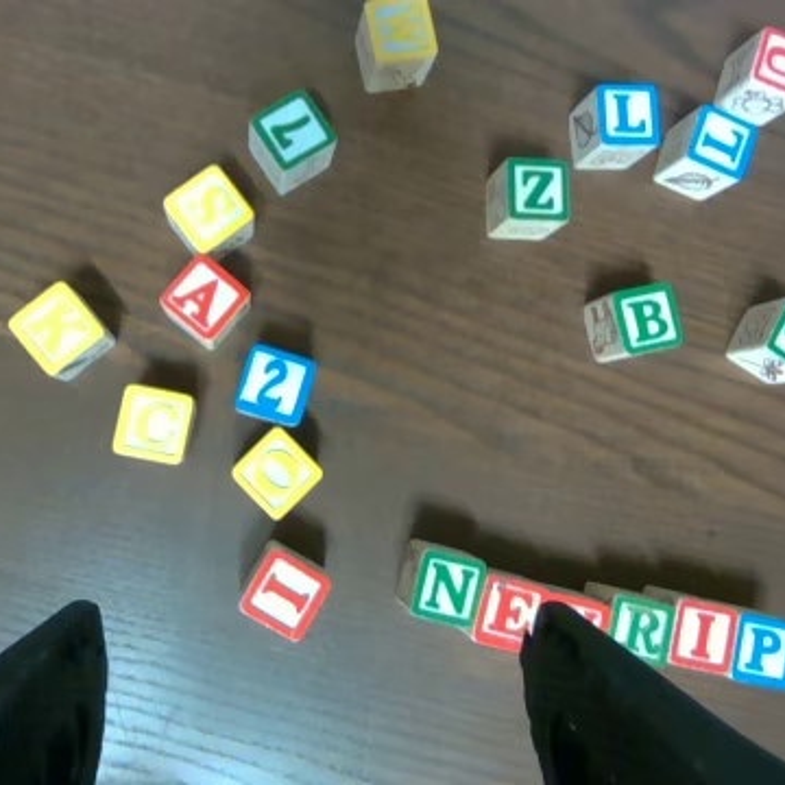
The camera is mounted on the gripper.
<question>From the camera's view, to sweep the red-framed cube located at (x=206, y=302) away from the gripper, do you sweep to the right?</question>
<answer>no</answer>
<question>Should an alarm that triggers when the red-framed cube located at (x=206, y=302) is right of the gripper in the camera view stay silent?</question>
<answer>yes</answer>
